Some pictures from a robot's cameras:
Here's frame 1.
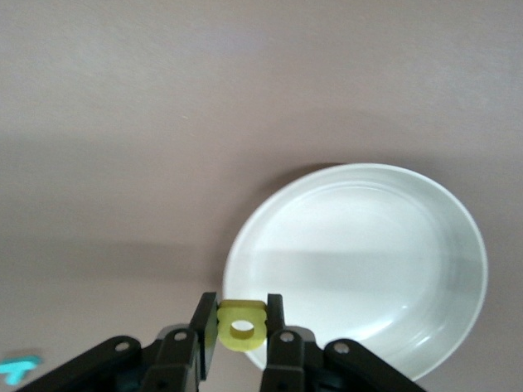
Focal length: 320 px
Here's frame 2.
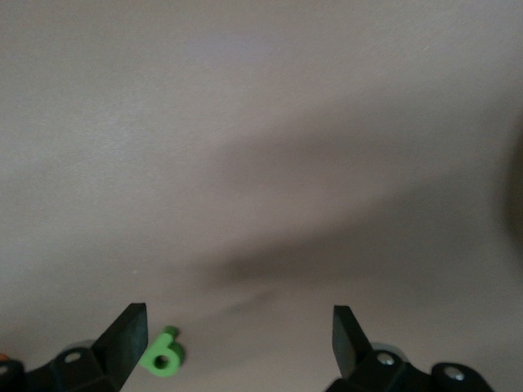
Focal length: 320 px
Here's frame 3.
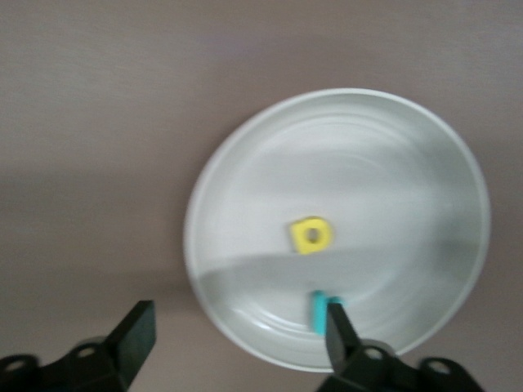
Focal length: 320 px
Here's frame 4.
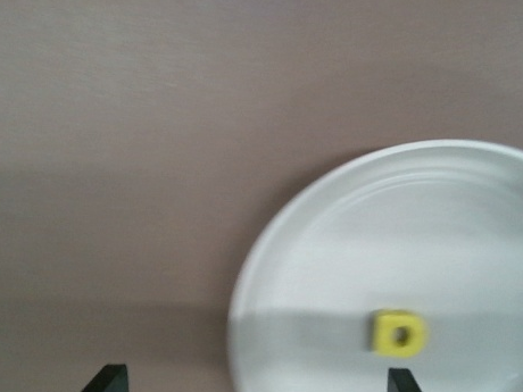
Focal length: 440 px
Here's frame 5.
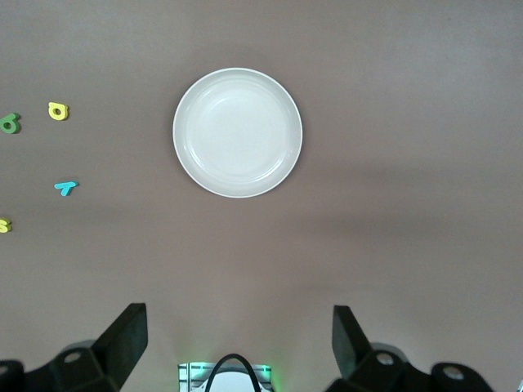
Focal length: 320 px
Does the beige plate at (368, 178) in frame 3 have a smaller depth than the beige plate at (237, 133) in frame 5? Yep
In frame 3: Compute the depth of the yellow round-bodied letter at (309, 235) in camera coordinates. 224 millimeters
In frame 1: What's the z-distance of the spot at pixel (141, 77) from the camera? 225 millimeters
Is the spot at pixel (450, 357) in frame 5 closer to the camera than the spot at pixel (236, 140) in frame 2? Nope
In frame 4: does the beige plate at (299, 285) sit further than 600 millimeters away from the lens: Nope
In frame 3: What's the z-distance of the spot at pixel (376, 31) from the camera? 200 millimeters
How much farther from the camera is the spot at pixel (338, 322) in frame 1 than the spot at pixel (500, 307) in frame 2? 59 millimeters
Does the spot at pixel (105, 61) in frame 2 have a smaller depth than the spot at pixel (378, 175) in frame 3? Yep
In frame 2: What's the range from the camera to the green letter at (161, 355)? 218 millimeters
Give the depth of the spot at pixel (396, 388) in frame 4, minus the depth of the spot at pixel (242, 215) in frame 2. -73 millimeters
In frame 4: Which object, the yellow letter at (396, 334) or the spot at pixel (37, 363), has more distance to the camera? The spot at pixel (37, 363)
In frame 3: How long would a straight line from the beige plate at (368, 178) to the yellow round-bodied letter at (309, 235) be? 56 millimeters
